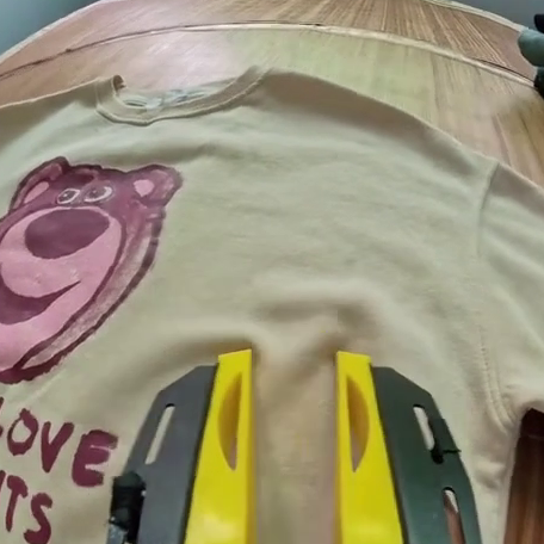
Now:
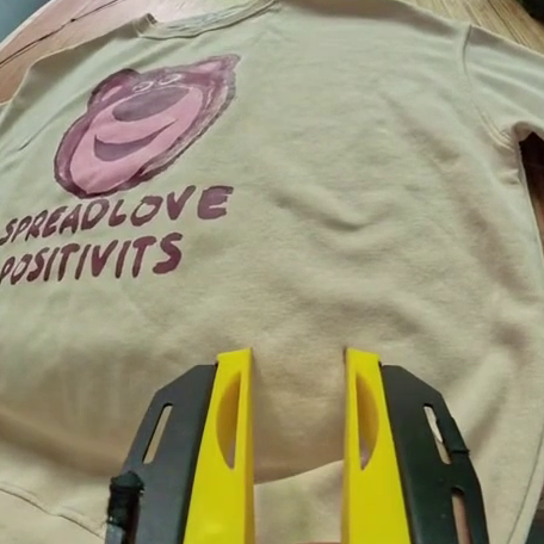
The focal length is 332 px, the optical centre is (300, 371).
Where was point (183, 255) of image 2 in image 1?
[52, 527]
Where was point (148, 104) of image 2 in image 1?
[62, 231]
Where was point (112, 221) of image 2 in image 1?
out of view
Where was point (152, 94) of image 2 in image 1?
[69, 216]
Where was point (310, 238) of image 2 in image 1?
out of view
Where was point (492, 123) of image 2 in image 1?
[495, 373]
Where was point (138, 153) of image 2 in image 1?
[29, 323]
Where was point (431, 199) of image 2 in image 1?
hidden
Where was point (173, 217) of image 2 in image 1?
[46, 463]
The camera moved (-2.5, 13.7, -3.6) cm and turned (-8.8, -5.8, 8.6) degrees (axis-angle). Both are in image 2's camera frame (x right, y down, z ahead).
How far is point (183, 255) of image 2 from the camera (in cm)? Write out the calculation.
In image 1: (52, 527)
Lens distortion: too large to triangulate
Depth by eye ≈ 17.9 cm
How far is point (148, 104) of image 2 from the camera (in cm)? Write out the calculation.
In image 1: (62, 231)
Lens distortion: too large to triangulate
Depth by eye ≈ 22.0 cm
